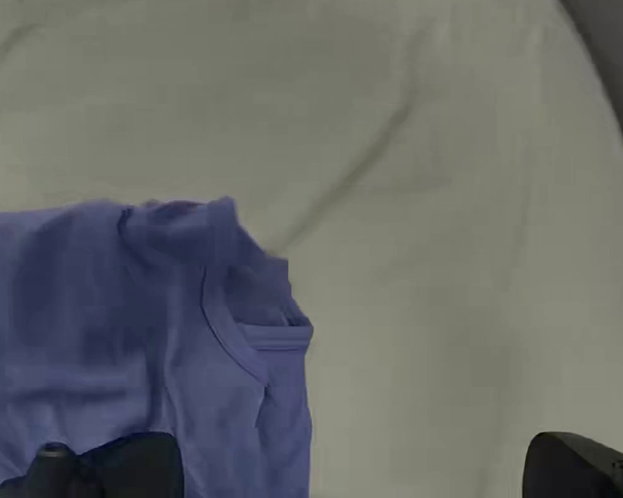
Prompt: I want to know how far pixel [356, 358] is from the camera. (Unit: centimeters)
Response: about 21 cm

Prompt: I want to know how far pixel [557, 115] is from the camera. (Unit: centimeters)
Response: about 47 cm

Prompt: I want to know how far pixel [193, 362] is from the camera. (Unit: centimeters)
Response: about 17 cm

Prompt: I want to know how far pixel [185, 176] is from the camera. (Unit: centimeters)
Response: about 20 cm

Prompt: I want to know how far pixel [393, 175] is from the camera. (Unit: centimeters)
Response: about 26 cm

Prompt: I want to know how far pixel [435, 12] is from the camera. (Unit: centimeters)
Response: about 37 cm

